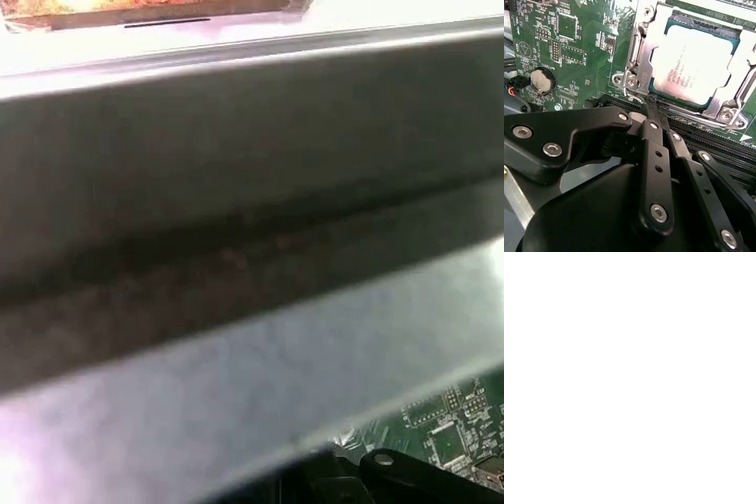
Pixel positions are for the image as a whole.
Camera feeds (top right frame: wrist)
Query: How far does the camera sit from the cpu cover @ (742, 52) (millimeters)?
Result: 114 mm
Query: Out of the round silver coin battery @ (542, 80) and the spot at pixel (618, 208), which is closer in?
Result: the spot at pixel (618, 208)
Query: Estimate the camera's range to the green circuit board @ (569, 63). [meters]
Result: 0.166 m
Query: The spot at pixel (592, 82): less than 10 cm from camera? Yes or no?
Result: no
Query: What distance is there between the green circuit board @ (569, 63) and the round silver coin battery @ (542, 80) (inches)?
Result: 1.2 in
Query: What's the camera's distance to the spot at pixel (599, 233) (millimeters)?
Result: 57 mm
